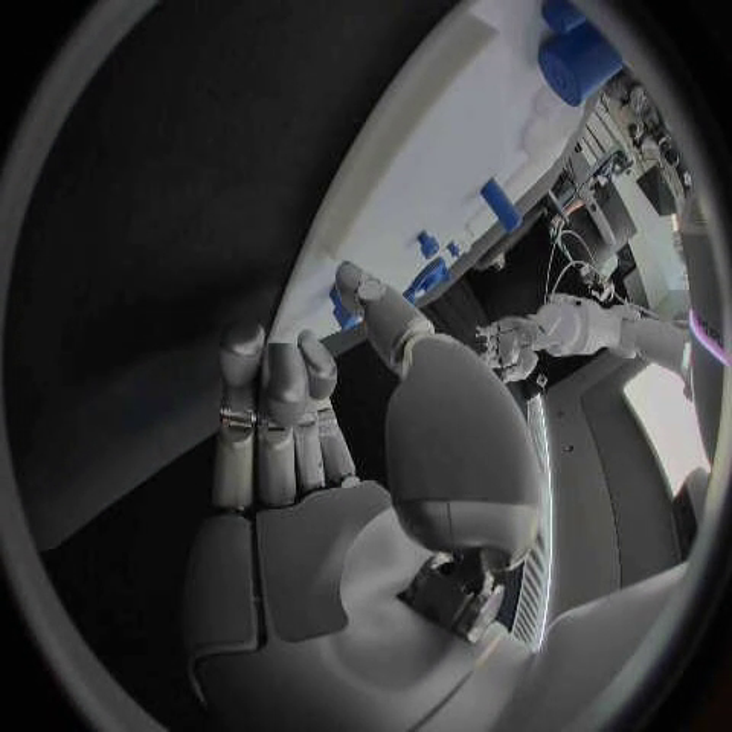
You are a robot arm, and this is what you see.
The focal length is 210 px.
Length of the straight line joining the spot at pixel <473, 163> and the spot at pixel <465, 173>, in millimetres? 7 millimetres
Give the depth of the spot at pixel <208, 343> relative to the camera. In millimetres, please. 103 millimetres
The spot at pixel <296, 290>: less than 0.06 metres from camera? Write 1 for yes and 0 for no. 0
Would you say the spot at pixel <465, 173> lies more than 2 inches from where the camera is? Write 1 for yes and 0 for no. 1
